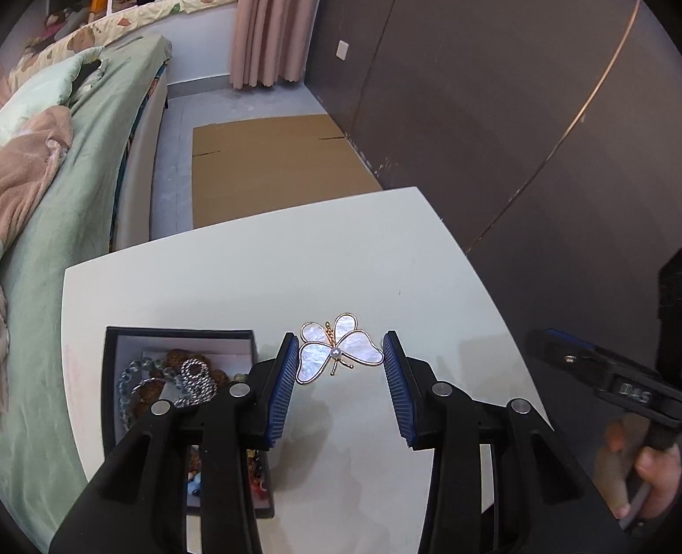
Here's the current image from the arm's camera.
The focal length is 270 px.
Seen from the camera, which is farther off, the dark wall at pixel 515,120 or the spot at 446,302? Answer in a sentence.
Between the dark wall at pixel 515,120 and the spot at 446,302, the object deeper in the scene is the dark wall at pixel 515,120.
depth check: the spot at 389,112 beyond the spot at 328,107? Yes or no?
no
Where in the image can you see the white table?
339,252
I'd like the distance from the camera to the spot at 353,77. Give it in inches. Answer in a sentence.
The range from the camera to the spot at 353,77 is 36.8 inches.
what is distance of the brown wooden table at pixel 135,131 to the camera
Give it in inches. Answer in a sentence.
I can't find the brown wooden table in this picture.
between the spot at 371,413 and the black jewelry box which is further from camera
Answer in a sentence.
From the camera's viewpoint, the farther of the spot at 371,413 and the black jewelry box is the spot at 371,413.
